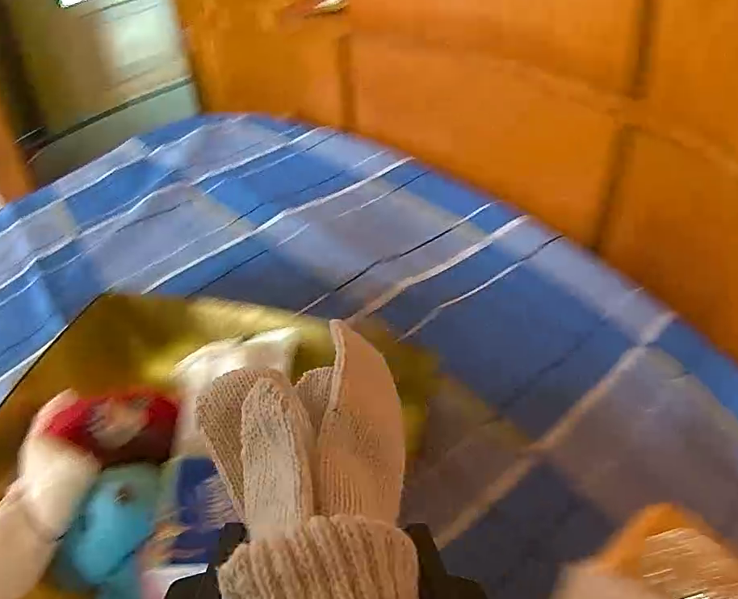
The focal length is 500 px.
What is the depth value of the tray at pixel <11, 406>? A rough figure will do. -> 28 centimetres
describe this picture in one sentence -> A gripper with knit-covered fingers is over a yellowish container of mixed items on a blue striped or plaid cloth, with a hand at the left and orange-brown panels behind.
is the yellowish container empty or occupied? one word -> Occupied
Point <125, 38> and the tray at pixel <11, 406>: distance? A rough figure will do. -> 350 centimetres
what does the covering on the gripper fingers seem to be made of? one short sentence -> It looks like beige knitted fabric.
